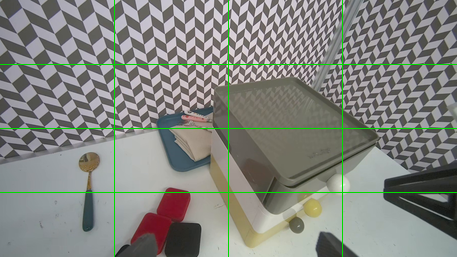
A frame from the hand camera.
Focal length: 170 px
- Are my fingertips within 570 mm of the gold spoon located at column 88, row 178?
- yep
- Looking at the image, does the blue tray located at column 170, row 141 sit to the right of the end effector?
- nope
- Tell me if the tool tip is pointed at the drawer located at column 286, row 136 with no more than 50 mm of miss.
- nope
